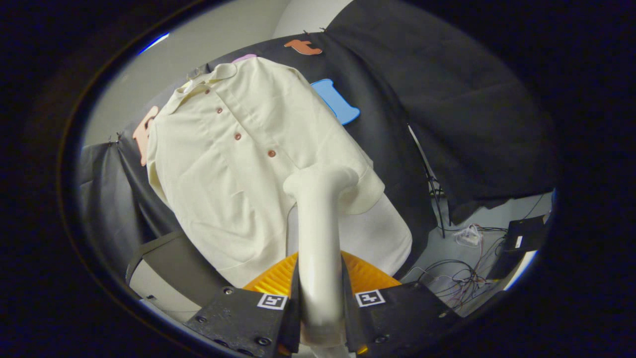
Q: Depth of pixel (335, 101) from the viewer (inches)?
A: approx. 26.2 in
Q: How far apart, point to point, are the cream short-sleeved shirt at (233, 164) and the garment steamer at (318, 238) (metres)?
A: approx. 0.238 m
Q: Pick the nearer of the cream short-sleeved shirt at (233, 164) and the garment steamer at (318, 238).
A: the garment steamer
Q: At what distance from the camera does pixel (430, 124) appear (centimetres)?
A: approx. 65.7 cm
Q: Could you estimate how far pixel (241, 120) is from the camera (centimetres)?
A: approx. 28.1 cm
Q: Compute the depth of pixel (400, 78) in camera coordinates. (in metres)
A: approx. 0.614 m
